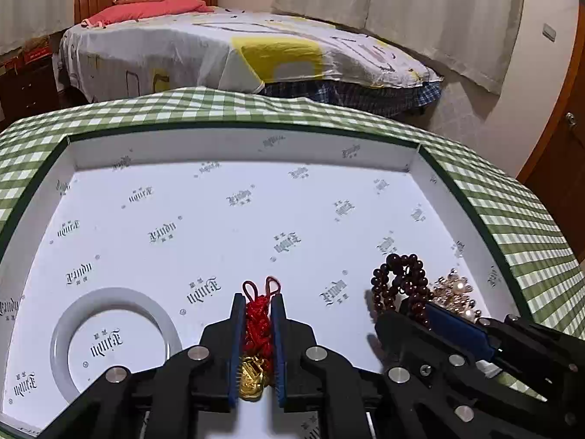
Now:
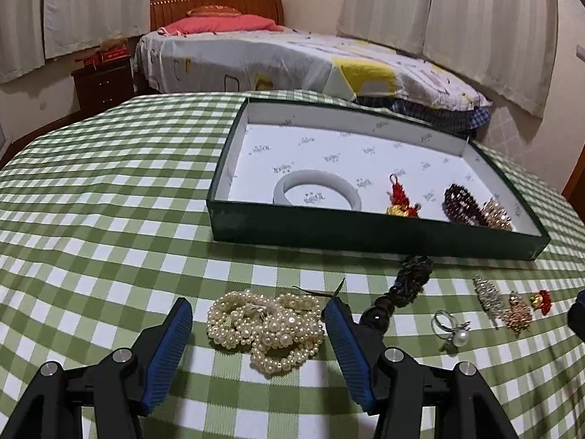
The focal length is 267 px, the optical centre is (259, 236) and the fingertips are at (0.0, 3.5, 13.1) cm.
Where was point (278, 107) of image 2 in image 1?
[111, 141]
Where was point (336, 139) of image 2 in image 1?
[195, 176]
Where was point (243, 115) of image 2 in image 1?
[57, 166]
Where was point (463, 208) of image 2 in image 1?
[403, 301]
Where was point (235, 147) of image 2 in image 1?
[27, 236]
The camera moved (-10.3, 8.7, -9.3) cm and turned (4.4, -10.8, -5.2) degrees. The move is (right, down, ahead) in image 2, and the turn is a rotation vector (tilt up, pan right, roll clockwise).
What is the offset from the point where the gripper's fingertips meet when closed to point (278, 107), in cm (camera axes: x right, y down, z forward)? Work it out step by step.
In image 1: (111, 141)
Lens distortion: too large to triangulate
Depth by eye ≈ 30.1 cm
Right of the camera ≈ 2.3 cm
Down from the camera ≈ -15.9 cm
From the fingertips = (right, down, depth) - fingertips = (2.3, -15.9, 30.1) - (0.0, 3.5, 13.1) = (2.3, -19.4, 17.0) cm
Would closing now pinch that exact spot? no
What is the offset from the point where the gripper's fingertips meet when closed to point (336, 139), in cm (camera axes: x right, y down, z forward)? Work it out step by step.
In image 1: (195, 176)
Lens distortion: too large to triangulate
Depth by eye ≈ 29.4 cm
Right of the camera ≈ 9.1 cm
Down from the camera ≈ -11.6 cm
From the fingertips = (right, down, depth) - fingertips = (9.1, -11.6, 29.4) - (0.0, 3.5, 13.1) = (9.1, -15.1, 16.3) cm
Would closing now pinch that exact spot? no
